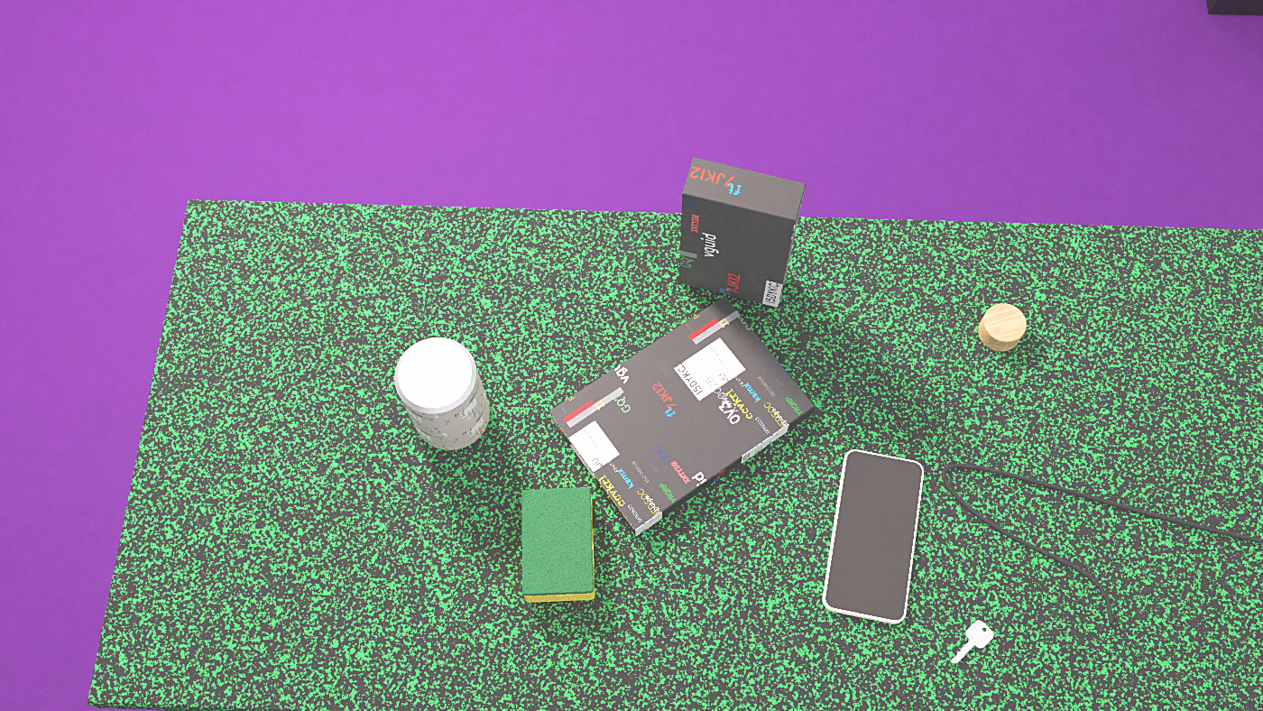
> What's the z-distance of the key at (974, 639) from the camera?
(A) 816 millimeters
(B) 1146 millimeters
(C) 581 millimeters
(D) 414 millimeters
(B)
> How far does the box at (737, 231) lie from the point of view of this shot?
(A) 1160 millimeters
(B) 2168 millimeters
(A)
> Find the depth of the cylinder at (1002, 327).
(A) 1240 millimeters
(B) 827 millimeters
(A)
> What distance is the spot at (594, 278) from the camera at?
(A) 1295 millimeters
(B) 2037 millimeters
(A)
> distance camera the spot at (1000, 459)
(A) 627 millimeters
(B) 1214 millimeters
(B)
